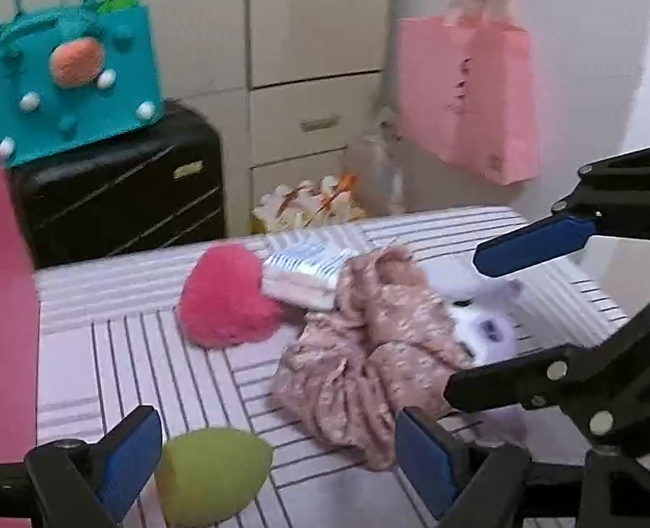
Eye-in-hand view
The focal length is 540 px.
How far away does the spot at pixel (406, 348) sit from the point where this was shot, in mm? I'd say 225 millimetres.
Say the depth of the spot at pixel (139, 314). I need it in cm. It's about 31.0 centimetres away.
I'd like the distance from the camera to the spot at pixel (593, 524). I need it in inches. Roughly 2.6 inches from the viewpoint.
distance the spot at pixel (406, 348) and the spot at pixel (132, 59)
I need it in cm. I get 69.5 centimetres.
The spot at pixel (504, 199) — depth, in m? It's roughly 0.979 metres from the lens.
